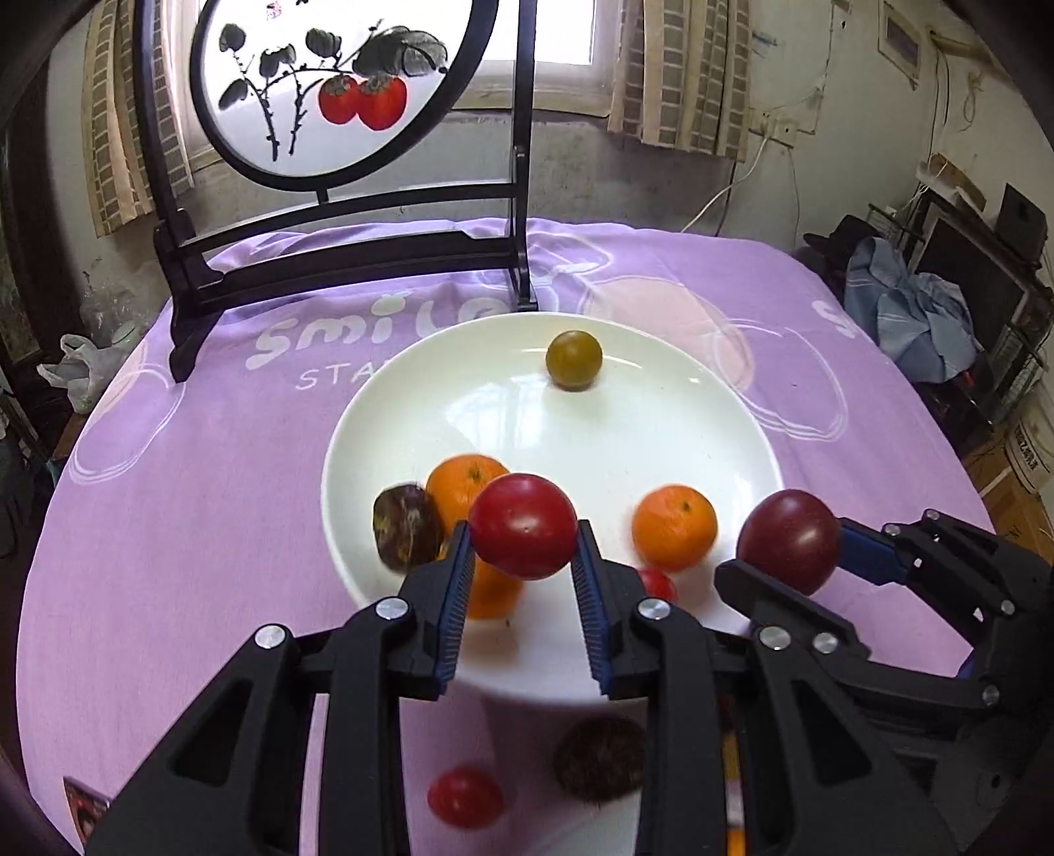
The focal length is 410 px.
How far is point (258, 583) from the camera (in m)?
0.181
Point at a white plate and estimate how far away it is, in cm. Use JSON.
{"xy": [719, 422], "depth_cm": 24.9}
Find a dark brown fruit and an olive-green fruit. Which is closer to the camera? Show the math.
Dark brown fruit: at (407, 525), depth ≈ 16.8 cm
Olive-green fruit: at (574, 359), depth ≈ 26.3 cm
Depths: 16.8 < 26.3
Answer: dark brown fruit
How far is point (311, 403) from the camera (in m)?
0.264
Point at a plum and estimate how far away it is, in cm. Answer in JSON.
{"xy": [789, 540], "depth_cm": 10.4}
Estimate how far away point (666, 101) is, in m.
0.533
